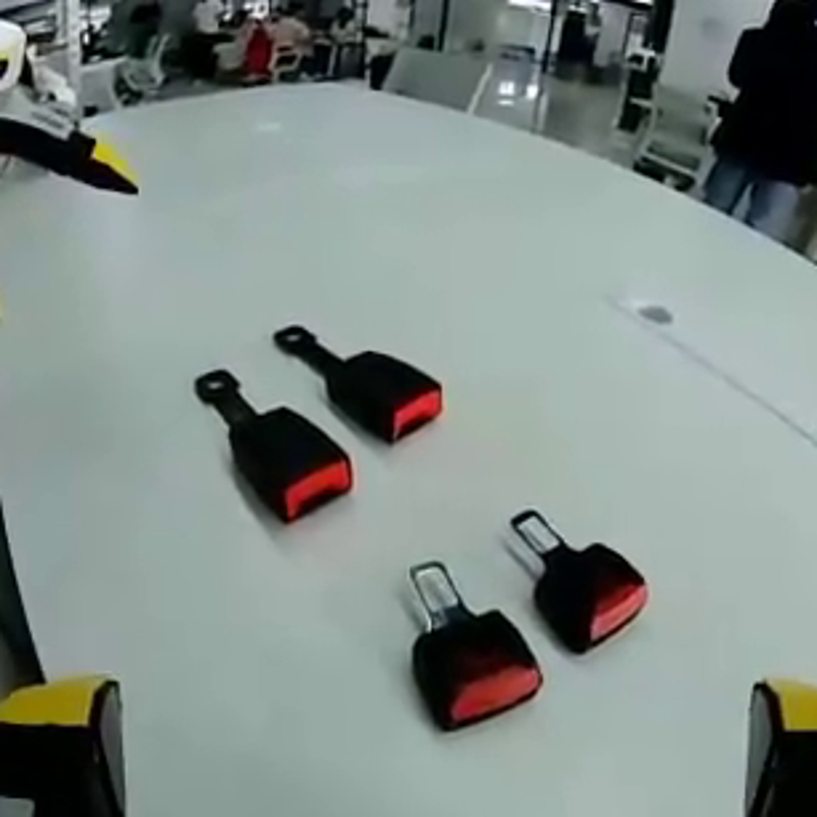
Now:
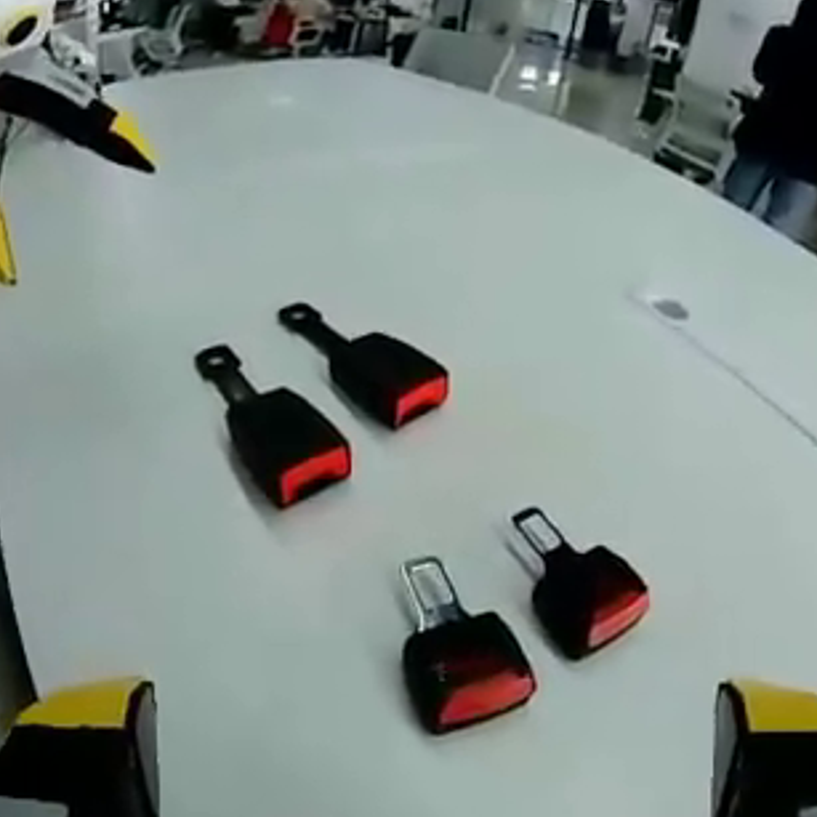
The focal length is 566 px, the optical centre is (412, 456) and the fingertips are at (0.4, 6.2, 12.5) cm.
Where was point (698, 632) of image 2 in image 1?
[699, 624]
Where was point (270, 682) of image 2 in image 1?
[281, 689]
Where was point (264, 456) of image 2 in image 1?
[268, 473]
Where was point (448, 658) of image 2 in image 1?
[455, 657]
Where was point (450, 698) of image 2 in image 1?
[460, 694]
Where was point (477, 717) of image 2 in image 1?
[487, 712]
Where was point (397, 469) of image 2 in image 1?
[398, 480]
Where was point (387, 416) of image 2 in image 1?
[384, 430]
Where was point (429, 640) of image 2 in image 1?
[436, 640]
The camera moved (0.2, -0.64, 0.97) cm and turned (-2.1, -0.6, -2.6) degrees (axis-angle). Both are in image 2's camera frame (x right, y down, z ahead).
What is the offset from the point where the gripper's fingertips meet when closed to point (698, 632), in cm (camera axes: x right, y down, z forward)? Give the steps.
Same point in image 1: (699, 624)
Lens distortion: large, but it has little effect on this depth
With the camera's turn undone = (699, 624) rotated by (2.1, 0.6, 2.6) degrees = (696, 615)
Parallax in y = 615 − 632 = -17 px
Pixels from centre = 615 − 456 = 159 px
Depth = (focal length × move down − pixels from centre × move ahead) ÷ parallax = (566 × (-0.64) − 159 × 0.97) ÷ (-17) = (-362.24 − 154.23) ÷ (-17) = -516.47 ÷ (-17) = 30.4 cm
Right of the camera ≈ 17.6 cm
Down from the camera ≈ 10.8 cm
Offset = (right, down, depth) − fingertips = (17.6, 10.8, 30.4) − (0.4, 6.2, 12.5) = (17.2, 4.6, 17.9) cm
Between the fingers? no
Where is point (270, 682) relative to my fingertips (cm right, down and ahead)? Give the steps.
Same point in image 1: (281, 689)
Lens distortion: large, but it has little effect on this depth
With the camera's turn undone = (281, 689) rotated by (2.1, 0.6, 2.6) degrees = (279, 659)
Parallax in y = 659 − 682 = -23 px
Pixels from centre = 659 − 456 = 203 px
Depth = (focal length × move down − pixels from centre × move ahead) ÷ parallax = (566 × (-0.64) − 203 × 0.97) ÷ (-23) = (-362.24 − 196.91) ÷ (-23) = -559.15 ÷ (-23) = 24.3 cm
Right of the camera ≈ -6.6 cm
Down from the camera ≈ 10.6 cm
Offset = (right, down, depth) − fingertips = (-6.6, 10.6, 24.3) − (0.4, 6.2, 12.5) = (-7.0, 4.4, 11.8) cm
Between the fingers? no
